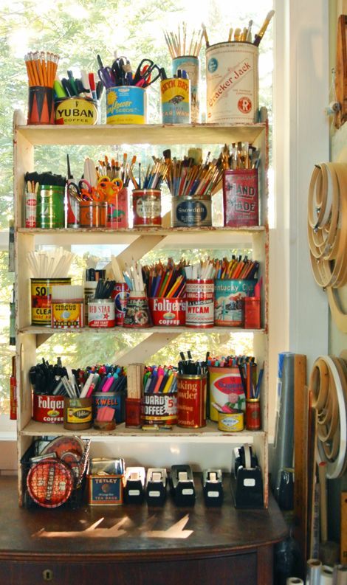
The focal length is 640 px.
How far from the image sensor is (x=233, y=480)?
81.0 inches

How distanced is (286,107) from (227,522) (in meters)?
1.39

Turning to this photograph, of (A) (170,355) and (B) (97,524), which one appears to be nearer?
(B) (97,524)

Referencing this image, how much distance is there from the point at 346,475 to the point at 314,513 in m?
0.15

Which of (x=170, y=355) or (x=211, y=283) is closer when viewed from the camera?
(x=211, y=283)

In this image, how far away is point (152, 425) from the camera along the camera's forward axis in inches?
78.1

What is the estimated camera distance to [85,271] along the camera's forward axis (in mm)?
2080

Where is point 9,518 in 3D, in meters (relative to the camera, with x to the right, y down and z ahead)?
(-0.48, 0.66, 1.88)

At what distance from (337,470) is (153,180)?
1.01m

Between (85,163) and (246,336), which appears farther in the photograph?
(246,336)

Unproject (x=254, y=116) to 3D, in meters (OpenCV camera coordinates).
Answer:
(0.24, -0.53, 1.94)

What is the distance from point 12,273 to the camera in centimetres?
240

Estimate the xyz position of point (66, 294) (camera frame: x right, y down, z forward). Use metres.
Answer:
(-0.33, 0.01, 1.95)

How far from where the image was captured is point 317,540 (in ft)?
5.98

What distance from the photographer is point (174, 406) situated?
6.58 ft

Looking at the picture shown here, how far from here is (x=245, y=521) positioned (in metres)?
1.85

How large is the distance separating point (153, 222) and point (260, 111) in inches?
18.1

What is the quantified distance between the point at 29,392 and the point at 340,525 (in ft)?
3.36

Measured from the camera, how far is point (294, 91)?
2178 mm

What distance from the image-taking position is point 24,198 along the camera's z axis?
78.5 inches

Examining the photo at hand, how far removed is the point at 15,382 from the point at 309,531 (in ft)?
3.26
